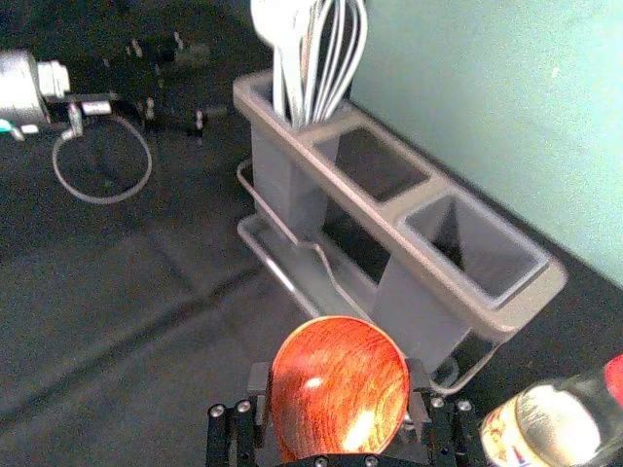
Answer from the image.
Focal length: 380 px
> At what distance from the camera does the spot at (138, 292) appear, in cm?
33.7 centimetres
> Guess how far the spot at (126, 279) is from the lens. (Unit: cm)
34.4 centimetres
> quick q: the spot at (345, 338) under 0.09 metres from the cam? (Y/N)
N
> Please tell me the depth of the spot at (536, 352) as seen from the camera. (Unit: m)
0.341 metres
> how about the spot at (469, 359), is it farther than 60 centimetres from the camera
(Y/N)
N
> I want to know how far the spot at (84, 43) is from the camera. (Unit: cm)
62.1 centimetres
